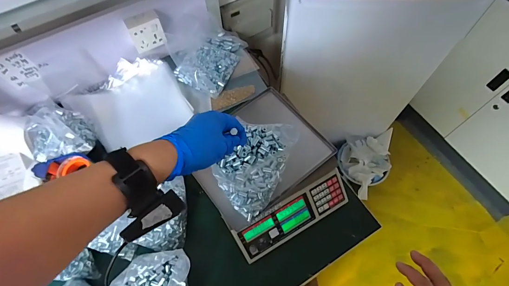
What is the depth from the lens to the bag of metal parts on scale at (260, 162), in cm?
56.9
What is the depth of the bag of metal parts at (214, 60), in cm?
87.2
